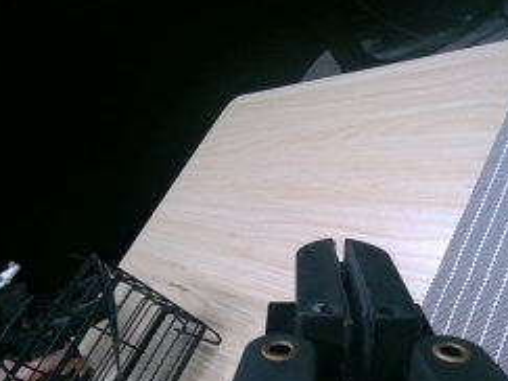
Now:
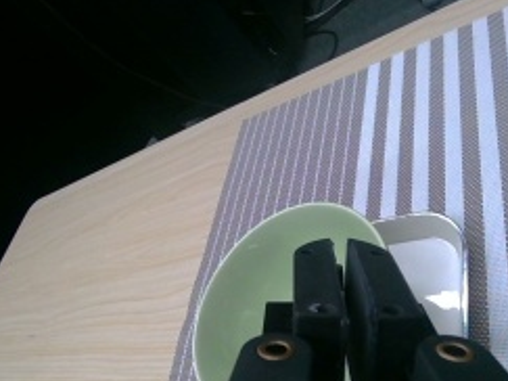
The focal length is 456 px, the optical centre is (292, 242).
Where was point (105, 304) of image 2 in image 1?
[325, 227]
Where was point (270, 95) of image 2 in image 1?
out of view
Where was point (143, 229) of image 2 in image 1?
[377, 156]
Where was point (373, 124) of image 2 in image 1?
out of view
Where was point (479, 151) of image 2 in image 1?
out of view
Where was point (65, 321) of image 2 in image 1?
[273, 230]
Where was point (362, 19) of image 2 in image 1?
out of view
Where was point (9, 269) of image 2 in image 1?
[206, 159]
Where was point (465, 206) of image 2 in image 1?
out of view
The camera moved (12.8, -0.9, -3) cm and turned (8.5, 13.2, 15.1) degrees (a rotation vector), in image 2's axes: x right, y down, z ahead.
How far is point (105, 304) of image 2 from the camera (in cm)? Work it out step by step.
In image 1: (325, 227)
Lens distortion: small
Corrected for the turn = (325, 227) rotated by (-8.5, -13.2, -15.1) degrees = (224, 300)
Shift in x = 224 - 105 = 119 px
Pixels from centre = 224 - 292 = -68 px
Depth = (focal length * move right - pixels from centre * move ahead) / shift = (456 * 12.8 - (-68) * (-3)) / 119 = (5836.8 - 204) / 119 = 5632.8 / 119 = 47.3 cm
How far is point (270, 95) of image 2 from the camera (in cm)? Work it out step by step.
In image 1: out of view, so can't triangulate
Estimated depth: about 48.8 cm
